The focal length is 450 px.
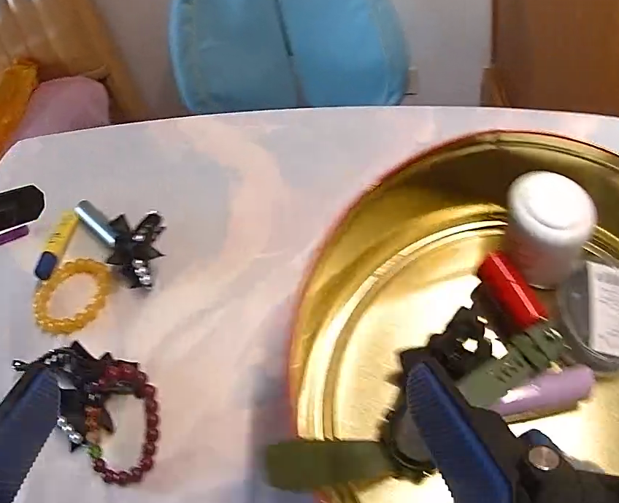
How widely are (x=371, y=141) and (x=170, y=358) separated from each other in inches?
9.87

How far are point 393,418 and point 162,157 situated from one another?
0.337m

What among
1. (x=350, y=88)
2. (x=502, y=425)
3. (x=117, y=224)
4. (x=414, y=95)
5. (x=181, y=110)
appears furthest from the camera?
(x=181, y=110)

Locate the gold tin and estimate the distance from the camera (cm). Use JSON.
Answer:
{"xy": [378, 267], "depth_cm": 29.6}

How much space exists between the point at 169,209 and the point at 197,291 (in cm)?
9.8

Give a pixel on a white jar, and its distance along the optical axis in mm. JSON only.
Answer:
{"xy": [550, 223], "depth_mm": 239}

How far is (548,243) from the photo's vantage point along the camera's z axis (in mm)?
239

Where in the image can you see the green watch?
[320,464]

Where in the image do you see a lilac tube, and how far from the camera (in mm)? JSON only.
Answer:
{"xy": [553, 391], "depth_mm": 215}

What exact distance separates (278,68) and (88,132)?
0.421 meters

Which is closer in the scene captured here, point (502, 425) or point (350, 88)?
point (502, 425)

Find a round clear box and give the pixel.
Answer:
(608, 318)

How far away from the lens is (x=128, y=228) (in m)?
0.338

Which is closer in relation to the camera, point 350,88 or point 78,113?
point 350,88

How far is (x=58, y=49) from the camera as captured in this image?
1.041 m

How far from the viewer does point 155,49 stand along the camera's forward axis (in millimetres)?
1173

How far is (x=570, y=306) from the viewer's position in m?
0.239

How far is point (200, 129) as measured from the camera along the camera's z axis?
1.470ft

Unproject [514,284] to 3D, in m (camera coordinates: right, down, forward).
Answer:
(0.127, 0.020, 0.256)

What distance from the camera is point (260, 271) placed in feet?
1.077

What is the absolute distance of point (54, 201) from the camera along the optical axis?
16.77 inches

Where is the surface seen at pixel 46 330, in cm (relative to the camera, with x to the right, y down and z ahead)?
(-21.5, 6.7, 32.2)
